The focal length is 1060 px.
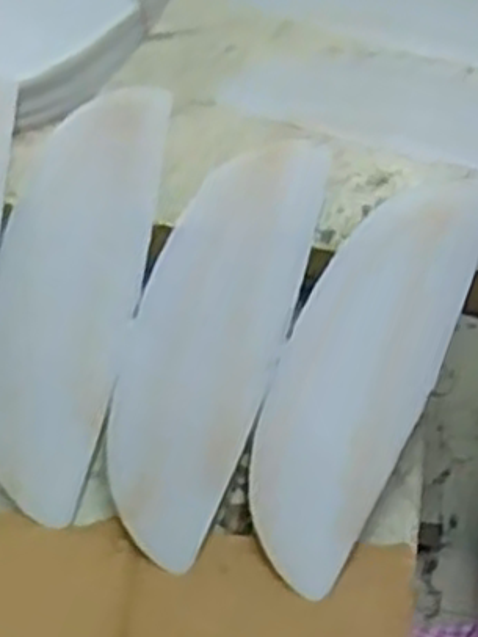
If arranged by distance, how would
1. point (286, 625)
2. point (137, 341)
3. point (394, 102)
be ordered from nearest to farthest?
point (286, 625), point (137, 341), point (394, 102)

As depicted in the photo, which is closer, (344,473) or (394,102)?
(344,473)

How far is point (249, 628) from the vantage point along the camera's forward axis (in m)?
0.47

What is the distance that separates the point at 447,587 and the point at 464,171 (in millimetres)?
759

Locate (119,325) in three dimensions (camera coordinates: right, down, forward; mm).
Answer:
(-58, 4, 524)

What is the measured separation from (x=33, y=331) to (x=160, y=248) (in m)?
0.07

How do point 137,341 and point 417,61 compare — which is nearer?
point 137,341

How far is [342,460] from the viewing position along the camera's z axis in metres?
0.50

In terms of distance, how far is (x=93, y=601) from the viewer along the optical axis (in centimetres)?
48.3

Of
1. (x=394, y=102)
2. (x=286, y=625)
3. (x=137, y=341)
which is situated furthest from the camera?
(x=394, y=102)

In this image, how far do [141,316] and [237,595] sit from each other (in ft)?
0.47

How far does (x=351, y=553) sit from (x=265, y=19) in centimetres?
31.6

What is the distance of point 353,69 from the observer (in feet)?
2.02

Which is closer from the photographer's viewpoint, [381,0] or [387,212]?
[387,212]

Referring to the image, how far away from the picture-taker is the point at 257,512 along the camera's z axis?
19.44 inches

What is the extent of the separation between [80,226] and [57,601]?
0.18m

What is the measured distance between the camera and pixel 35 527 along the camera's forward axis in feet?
1.66

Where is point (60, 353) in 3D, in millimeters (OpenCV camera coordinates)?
(-86, 17, 520)

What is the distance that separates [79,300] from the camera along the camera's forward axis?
1.718 feet

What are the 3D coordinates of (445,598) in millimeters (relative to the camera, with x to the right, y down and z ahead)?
(237, 320, 1187)

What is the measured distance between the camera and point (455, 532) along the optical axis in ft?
4.02

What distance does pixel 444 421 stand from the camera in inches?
54.01

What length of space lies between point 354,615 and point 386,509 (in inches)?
2.60
